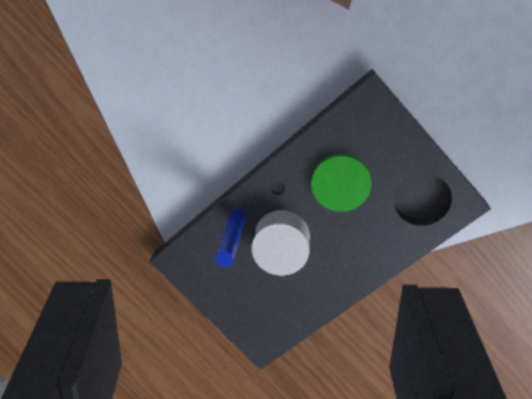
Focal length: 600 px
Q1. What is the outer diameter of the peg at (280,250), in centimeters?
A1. 3.9 centimeters

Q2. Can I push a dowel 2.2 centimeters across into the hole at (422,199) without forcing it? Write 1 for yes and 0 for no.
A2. 1

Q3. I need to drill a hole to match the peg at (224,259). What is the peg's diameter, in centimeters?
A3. 1.1 centimeters

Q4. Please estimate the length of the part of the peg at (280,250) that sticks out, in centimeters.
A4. 2.3 centimeters

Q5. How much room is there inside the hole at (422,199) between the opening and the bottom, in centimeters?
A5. 1.3 centimeters

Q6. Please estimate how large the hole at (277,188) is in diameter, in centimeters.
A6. 1.0 centimeters

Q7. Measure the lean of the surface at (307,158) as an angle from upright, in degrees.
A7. 90°

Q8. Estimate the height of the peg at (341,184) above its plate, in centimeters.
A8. 0.6 centimeters

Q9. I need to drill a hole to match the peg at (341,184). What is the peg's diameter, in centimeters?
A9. 4.0 centimeters

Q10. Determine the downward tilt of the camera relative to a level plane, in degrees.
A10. 67°

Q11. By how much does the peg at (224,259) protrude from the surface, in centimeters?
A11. 6.5 centimeters

